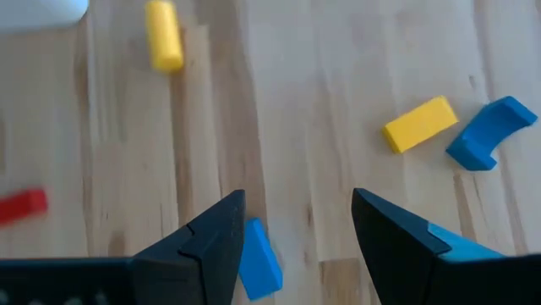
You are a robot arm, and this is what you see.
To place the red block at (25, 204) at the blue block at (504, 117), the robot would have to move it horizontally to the right in the image.
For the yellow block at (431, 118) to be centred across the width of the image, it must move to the left.
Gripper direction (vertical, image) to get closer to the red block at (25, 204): down.
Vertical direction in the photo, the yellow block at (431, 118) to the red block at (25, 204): down.
